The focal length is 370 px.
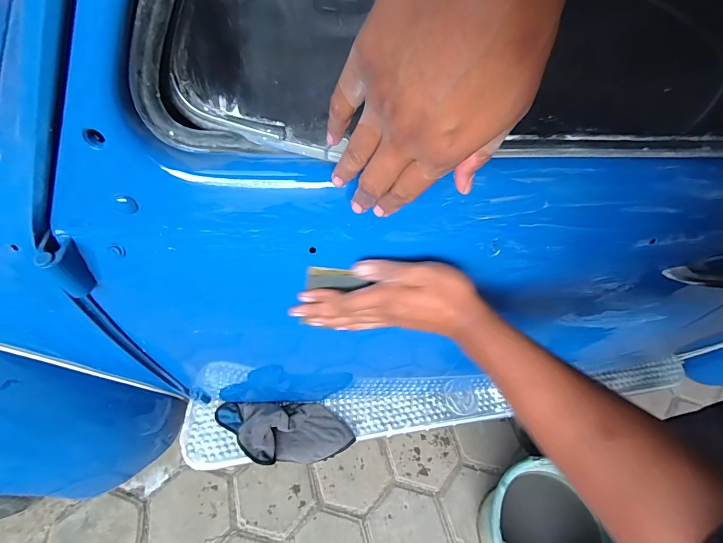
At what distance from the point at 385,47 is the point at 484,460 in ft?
3.75

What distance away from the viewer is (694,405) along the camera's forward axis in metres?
1.21

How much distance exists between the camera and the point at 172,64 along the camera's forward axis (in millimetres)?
326

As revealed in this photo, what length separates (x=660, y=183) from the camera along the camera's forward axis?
1.356 feet

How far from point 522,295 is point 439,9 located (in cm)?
40.6

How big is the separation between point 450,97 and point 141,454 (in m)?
0.93

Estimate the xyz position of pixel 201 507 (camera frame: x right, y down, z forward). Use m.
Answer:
(-0.391, 0.576, 0.894)

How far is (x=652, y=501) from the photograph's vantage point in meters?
0.26

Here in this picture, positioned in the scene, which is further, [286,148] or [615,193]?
[615,193]

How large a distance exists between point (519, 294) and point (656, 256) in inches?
6.90

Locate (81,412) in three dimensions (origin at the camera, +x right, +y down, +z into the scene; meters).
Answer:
(-0.488, 0.246, 0.637)

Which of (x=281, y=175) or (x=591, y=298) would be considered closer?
(x=281, y=175)

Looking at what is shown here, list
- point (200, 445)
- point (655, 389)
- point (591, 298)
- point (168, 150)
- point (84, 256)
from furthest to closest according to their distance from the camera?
point (655, 389), point (200, 445), point (591, 298), point (84, 256), point (168, 150)

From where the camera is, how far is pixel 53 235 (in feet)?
1.23

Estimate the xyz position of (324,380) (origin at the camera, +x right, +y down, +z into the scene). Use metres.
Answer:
(-0.085, 0.247, 0.827)

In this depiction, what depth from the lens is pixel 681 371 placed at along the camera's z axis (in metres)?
1.04

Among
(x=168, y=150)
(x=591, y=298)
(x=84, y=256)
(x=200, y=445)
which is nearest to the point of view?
(x=168, y=150)

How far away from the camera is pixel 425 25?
0.18 meters

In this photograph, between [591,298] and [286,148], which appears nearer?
[286,148]

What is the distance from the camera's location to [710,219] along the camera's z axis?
449 mm

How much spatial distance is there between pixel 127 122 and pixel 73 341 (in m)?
0.38

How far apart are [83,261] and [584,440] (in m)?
0.51

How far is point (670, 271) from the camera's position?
1.600ft
